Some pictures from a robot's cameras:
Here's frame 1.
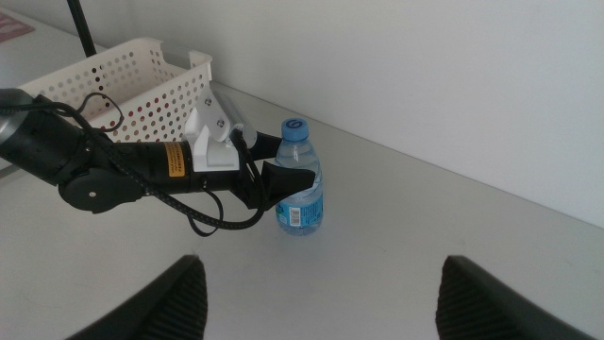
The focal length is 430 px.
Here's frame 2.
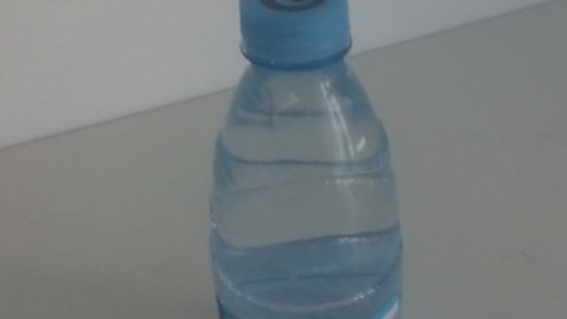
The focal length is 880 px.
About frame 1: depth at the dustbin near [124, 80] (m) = 0.753
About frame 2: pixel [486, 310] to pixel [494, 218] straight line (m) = 0.065
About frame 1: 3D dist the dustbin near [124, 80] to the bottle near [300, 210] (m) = 0.436
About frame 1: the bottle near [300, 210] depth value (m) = 0.525
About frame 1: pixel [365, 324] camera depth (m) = 0.474
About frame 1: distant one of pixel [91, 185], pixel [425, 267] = pixel [425, 267]
